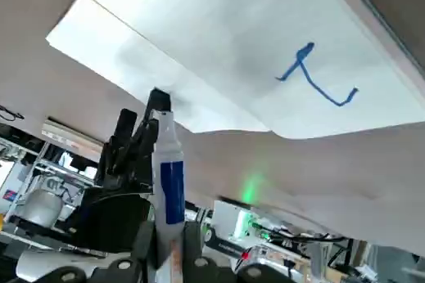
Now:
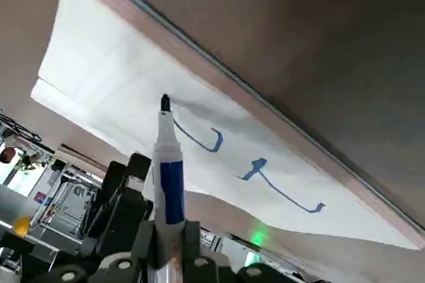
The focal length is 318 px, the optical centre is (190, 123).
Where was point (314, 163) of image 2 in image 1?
[364, 31]
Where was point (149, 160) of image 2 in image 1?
[167, 98]
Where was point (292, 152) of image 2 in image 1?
[346, 22]
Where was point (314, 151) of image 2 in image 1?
[365, 18]
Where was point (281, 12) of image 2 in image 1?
out of view
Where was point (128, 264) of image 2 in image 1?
on the gripper
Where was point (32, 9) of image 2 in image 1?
out of view
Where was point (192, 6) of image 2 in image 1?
out of view
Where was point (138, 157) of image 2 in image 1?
[157, 95]
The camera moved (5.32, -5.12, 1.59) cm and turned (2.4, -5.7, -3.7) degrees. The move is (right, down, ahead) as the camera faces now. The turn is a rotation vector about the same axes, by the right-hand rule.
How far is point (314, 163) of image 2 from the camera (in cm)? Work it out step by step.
Same point in image 1: (364, 31)
Lens distortion: small
With the camera's turn undone = (364, 31) rotated by (-2.4, 5.7, 3.7) degrees = (411, 53)
Disparity in y = 53 − 163 = -110 px
Pixels from centre = 53 − 123 = -70 px
Depth = (focal length × move down − pixels from centre × move ahead) / disparity = (318 × (-5.12) − (-70) × 1.59) / (-110) = (-1628.16 − (-111.3)) / (-110) = -1516.86 / (-110) = 13.8 cm
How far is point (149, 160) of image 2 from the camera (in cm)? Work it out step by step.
Same point in image 1: (167, 98)
Lens distortion: small
With the camera's turn undone = (167, 98) rotated by (-2.4, 5.7, 3.7) degrees = (200, 111)
Disparity in x = 200 − 149 = 51 px
Pixels from centre = 200 − 190 = 10 px
Depth = (focal length × move right − pixels from centre × move ahead) / disparity = (318 × 5.32 − 10 × 1.59) / 51 = (1691.76 − 15.9) / 51 = 1675.86 / 51 = 32.9 cm
